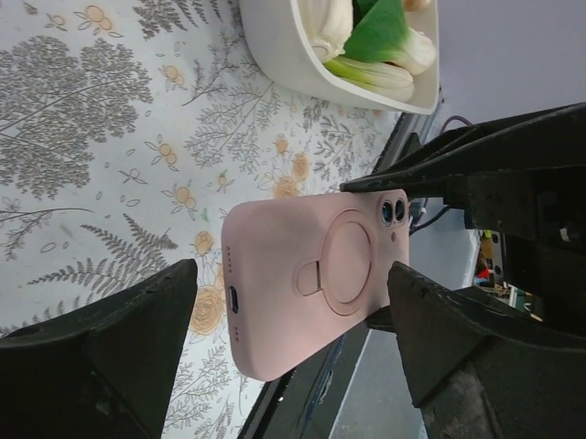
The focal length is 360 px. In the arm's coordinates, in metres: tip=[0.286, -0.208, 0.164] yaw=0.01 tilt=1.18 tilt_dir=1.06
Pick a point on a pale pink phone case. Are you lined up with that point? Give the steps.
Pale pink phone case: at (308, 260)
Spot straight below the gripper: (286, 268)
Gap right in the image: about 0.015 m
Gap up in the image: about 0.003 m
Image right, in the arm's axes = (cos(yaw), sin(yaw)) = (cos(0.01), sin(0.01)) = (1.000, 0.010)
Image up, in the arm's axes = (-sin(yaw), cos(yaw)) = (-0.010, 1.000)
Move = gap right * image right + gap up * image up = 0.015 * (1.000, 0.010) + 0.003 * (-0.010, 1.000) = (0.015, 0.003) m
Target = tip + move = (0.286, -0.208) + (0.015, 0.003) = (0.301, -0.205) m
Distance to move = sqrt(0.015^2 + 0.003^2) = 0.015 m
Lined up (within 0.02 m)? 0.015 < 0.02, so yes
